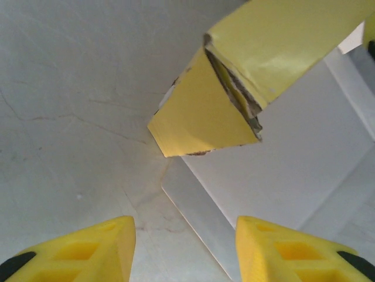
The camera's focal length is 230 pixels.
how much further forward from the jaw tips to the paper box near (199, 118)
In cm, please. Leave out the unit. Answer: 1.5
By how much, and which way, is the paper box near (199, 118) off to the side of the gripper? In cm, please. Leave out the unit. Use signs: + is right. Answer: +0.5
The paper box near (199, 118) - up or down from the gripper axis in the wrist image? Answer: up
